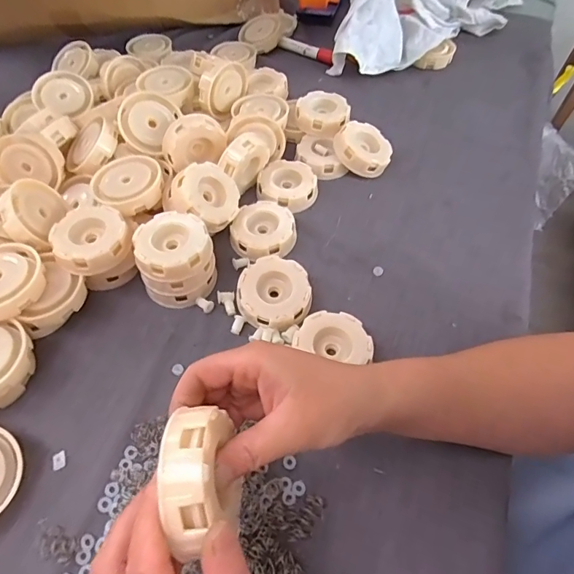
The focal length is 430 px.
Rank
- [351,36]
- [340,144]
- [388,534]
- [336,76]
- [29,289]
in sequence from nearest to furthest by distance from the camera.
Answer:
[388,534] → [29,289] → [340,144] → [351,36] → [336,76]

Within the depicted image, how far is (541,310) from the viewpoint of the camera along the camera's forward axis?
119.0cm

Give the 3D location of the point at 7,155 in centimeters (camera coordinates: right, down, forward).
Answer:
(-27.7, -13.0, 40.8)

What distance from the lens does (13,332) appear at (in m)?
0.337

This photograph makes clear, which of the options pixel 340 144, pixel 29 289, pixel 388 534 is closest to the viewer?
pixel 388 534

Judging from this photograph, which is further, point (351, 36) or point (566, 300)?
point (566, 300)

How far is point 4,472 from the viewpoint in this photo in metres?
0.299

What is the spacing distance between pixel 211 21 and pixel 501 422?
709 mm

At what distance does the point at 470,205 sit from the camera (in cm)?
47.4

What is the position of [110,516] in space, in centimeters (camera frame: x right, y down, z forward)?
(-12.2, 15.6, 29.7)

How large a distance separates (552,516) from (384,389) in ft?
0.913

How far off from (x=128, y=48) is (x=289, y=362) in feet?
1.970

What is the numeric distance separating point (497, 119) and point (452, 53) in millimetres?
133

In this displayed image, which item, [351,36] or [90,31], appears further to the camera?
[90,31]

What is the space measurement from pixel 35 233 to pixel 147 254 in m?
0.107

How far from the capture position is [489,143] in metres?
0.521

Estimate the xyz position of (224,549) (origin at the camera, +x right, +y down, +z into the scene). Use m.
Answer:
(-0.026, 0.109, 0.183)

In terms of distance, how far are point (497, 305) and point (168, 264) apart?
11.50 inches

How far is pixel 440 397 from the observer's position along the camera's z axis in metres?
0.259

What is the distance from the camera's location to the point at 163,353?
364 millimetres

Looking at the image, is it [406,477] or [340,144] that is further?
[340,144]

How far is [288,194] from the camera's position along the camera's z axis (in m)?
0.451

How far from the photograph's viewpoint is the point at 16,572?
0.909 ft
